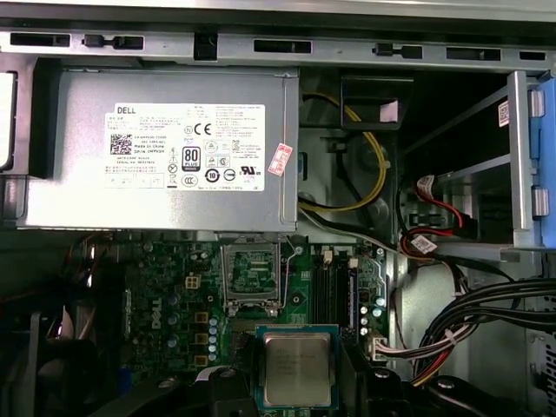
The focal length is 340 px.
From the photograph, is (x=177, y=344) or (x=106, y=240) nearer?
(x=106, y=240)

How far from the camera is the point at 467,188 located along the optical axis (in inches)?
11.07

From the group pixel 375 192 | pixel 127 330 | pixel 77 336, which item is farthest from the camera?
pixel 127 330

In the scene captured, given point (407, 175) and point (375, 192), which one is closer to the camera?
point (375, 192)

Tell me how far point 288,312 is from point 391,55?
0.718ft

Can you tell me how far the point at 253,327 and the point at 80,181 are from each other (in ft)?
0.624

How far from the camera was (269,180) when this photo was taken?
166 millimetres

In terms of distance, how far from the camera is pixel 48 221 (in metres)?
0.162

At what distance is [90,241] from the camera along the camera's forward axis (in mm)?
253

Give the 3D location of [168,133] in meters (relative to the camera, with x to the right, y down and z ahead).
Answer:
(-0.053, -0.039, 0.166)

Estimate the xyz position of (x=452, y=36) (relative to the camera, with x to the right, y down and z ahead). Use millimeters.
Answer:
(83, -84, 161)

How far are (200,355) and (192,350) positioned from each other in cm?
1.0

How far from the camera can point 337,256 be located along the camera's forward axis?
299 mm

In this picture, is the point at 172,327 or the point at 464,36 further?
the point at 172,327

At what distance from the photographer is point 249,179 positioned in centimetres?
16.6

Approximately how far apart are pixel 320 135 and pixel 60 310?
0.245 meters

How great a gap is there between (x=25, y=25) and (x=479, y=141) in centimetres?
24.5

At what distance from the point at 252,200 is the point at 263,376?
79 millimetres

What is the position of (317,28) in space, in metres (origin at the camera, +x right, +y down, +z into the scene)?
(0.018, -0.085, 0.157)

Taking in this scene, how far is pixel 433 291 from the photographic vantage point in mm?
320

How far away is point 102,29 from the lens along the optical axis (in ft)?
0.518

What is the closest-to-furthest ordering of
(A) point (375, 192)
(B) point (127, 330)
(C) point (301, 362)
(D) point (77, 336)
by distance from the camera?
(C) point (301, 362)
(D) point (77, 336)
(A) point (375, 192)
(B) point (127, 330)

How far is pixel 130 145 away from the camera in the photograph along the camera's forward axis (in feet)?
0.542
